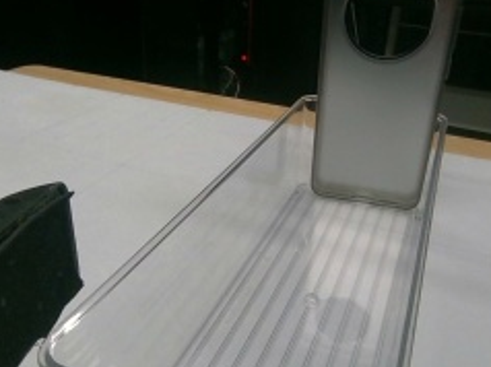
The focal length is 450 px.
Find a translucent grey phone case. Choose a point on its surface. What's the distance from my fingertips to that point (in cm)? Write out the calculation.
Where the fingertips would meet: at (291, 220), depth ≈ 11.2 cm
Translucent grey phone case: at (378, 89), depth ≈ 29.4 cm
Ahead = object depth − fingertip depth = 29.4 − 11.2 = 18.2 cm
Right of the fingertips ≈ 7.2 cm
Down from the fingertips ≈ -7.2 cm
Straight-line distance = √(ahead² + right² + down²) = √(18.2² + 7.2² + (-7.2)²) = 20.9 cm
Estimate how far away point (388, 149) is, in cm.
31.1
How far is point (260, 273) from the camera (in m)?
0.268
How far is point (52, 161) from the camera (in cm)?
39.0
